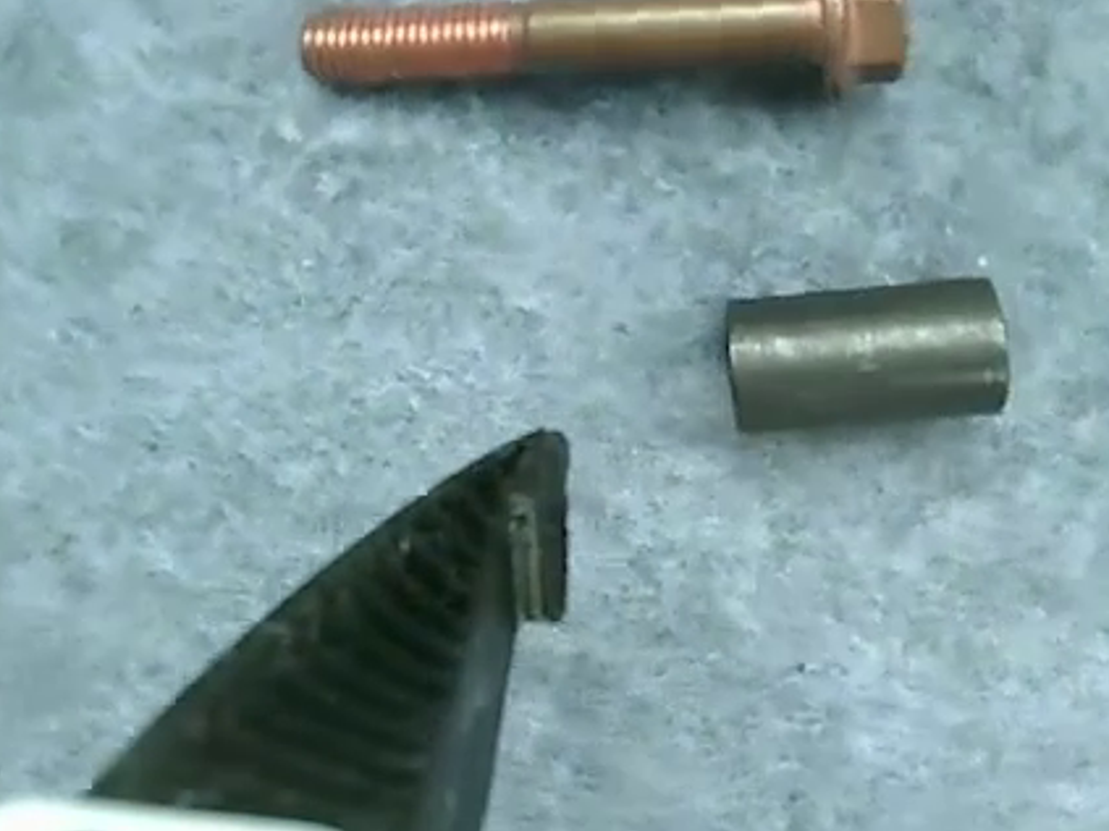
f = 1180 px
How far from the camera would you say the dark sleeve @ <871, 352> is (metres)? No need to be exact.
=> 0.14 m.
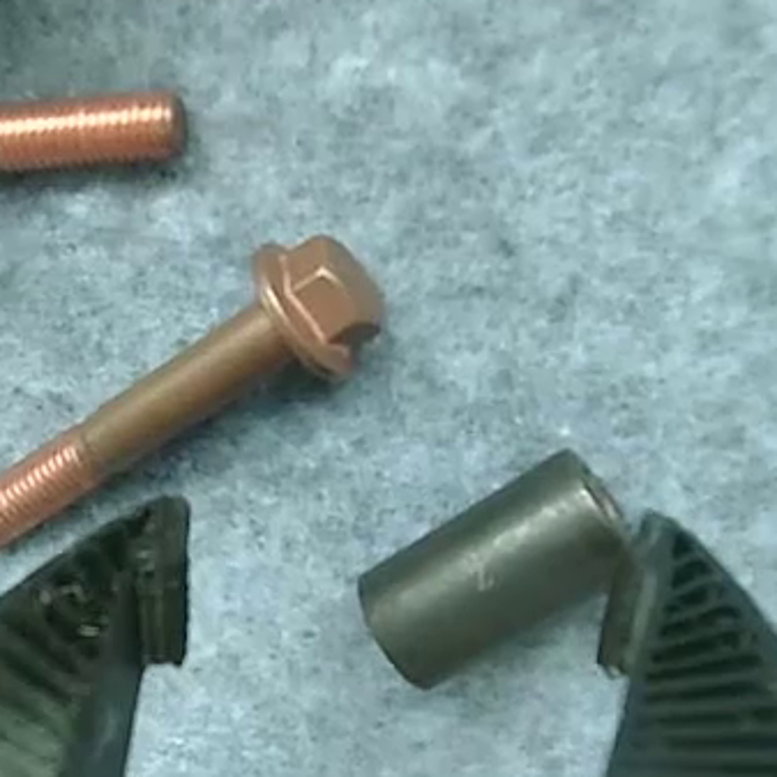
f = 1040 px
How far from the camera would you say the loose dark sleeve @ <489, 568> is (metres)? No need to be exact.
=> 0.13 m.
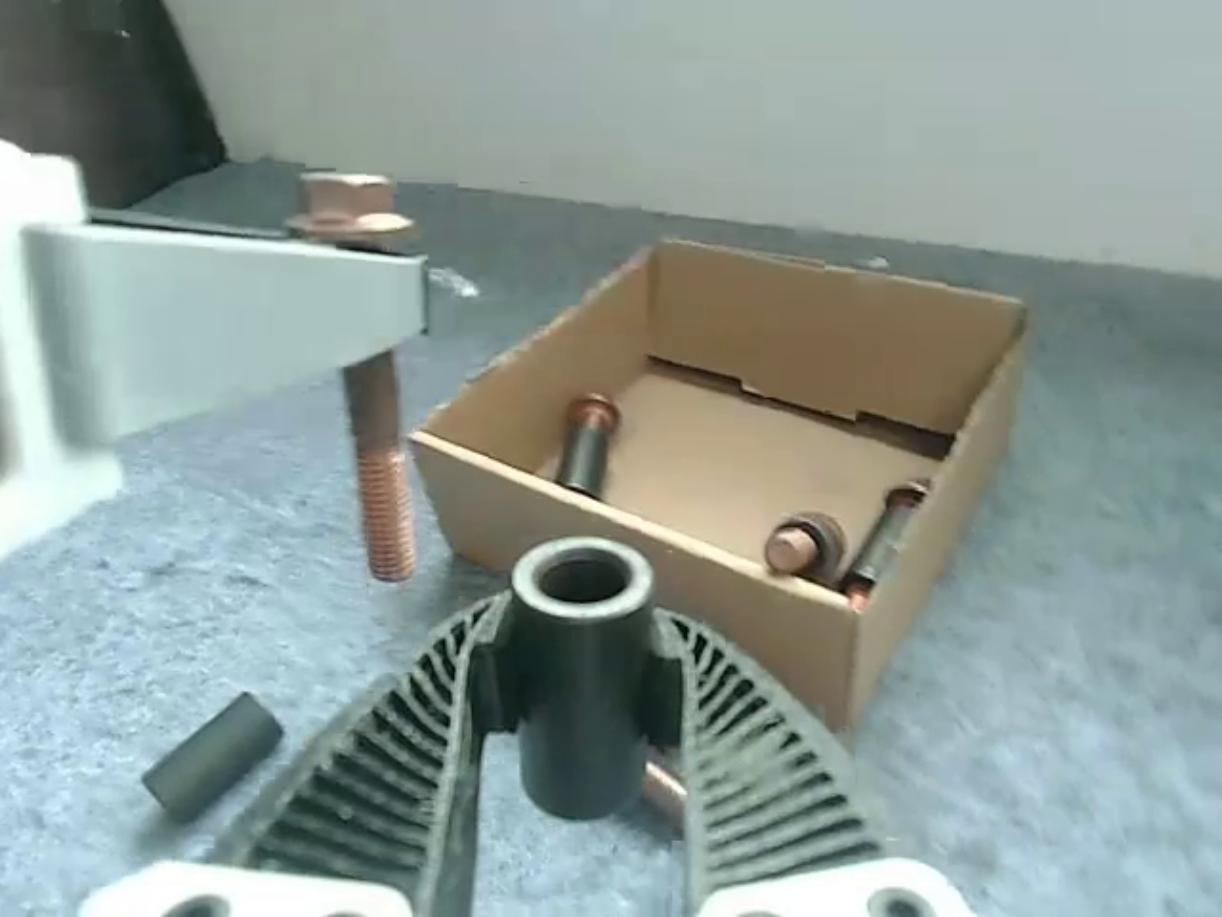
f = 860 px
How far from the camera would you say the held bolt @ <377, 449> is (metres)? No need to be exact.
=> 0.16 m.
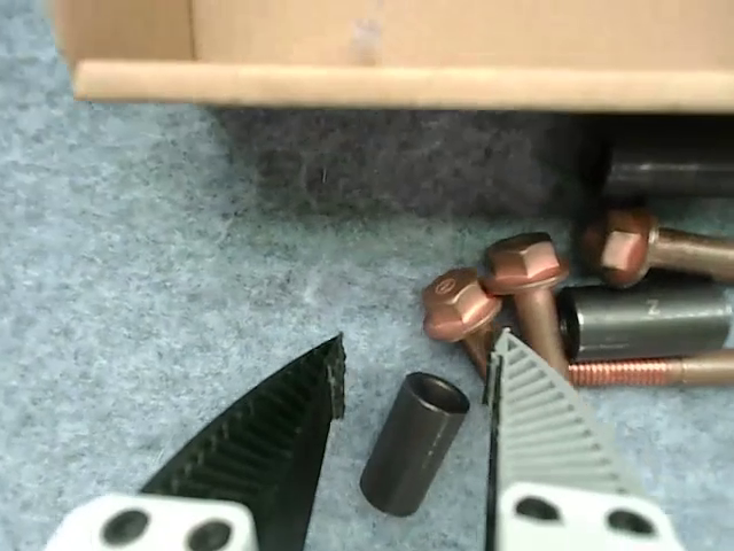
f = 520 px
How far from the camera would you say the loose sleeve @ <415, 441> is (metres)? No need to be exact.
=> 0.13 m.
